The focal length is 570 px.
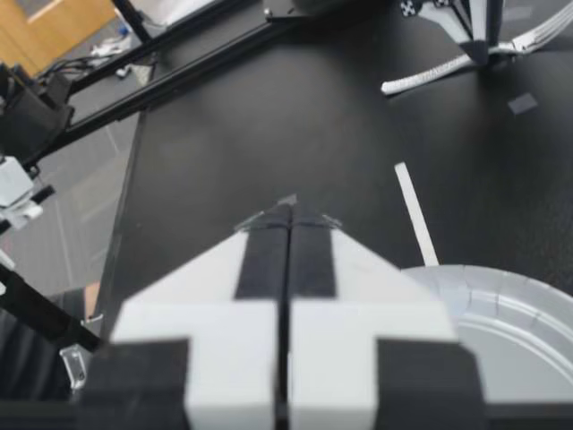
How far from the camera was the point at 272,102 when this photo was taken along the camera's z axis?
66.0 centimetres

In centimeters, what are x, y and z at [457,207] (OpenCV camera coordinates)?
(13.0, -1.2, 42.5)

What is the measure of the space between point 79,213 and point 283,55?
1625 mm

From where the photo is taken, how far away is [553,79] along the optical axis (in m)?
0.466

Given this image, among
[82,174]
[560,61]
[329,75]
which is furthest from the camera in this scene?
[82,174]

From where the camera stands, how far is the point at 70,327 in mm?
514

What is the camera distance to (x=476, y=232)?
40.1 centimetres

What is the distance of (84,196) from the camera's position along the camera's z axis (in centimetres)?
220.5

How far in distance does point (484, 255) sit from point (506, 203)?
0.047 m

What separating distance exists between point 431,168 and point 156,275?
27.3cm

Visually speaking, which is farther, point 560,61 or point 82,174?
point 82,174

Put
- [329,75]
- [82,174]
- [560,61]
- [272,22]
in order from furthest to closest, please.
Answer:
[82,174] > [272,22] > [329,75] > [560,61]

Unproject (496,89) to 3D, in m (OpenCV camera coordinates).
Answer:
(0.183, -0.115, 0.490)

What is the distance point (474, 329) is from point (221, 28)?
686 millimetres

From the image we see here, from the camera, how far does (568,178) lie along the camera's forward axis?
39.4 centimetres

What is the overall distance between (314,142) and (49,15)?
14.068 ft

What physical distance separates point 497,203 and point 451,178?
0.048 metres

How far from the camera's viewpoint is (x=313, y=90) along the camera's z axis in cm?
63.4

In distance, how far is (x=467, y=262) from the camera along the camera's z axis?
387mm

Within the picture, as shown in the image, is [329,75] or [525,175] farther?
[329,75]

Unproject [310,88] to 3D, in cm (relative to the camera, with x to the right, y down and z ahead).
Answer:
(3.0, -15.2, 64.2)

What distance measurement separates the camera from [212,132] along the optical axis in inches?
26.82

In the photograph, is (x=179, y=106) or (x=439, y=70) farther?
(x=179, y=106)
